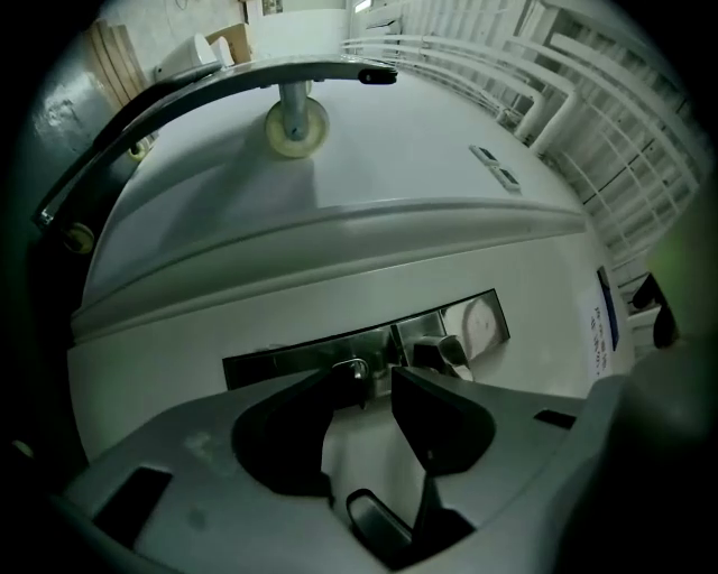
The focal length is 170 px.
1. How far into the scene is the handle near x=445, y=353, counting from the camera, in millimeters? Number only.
107
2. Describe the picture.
A fisheye view shows a dark two-jawed gripper in front of a white surface with a shiny metal plate and a curved metal bar.
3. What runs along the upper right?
Several white pipes run along a pale wall there.
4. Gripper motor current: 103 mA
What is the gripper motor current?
103 mA
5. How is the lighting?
Dim, with a greenish tint.
